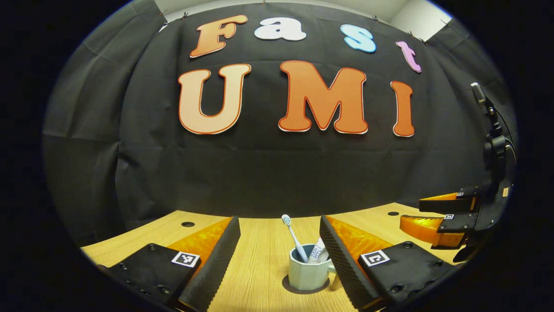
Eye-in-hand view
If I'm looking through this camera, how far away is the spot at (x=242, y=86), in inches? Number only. 22.5
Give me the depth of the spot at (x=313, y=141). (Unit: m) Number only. 0.622
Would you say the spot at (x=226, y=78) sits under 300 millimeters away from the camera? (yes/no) no
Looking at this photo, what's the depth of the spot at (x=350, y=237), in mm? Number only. 96
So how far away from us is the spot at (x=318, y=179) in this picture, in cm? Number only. 64.6
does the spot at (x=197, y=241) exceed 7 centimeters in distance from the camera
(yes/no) yes
